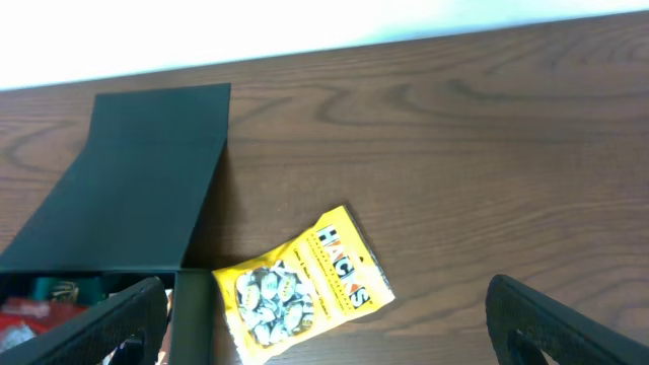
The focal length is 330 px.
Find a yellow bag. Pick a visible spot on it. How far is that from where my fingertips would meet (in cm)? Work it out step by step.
Where the fingertips would meet: pixel (320, 301), depth: about 9.5 cm
Yellow bag: pixel (311, 285), depth: about 34.0 cm
Forward = object depth - fingertip depth = 34.0 - 9.5 = 24.5 cm
Right of the fingertips: about -1.0 cm
Down from the fingertips: about 7.3 cm
Total distance = sqrt(forward^2 + right^2 + down^2) = sqrt(24.5^2 + (-1.0)^2 + 7.3^2) = 25.6 cm
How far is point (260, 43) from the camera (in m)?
0.43
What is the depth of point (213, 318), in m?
0.37
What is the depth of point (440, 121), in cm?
39.2
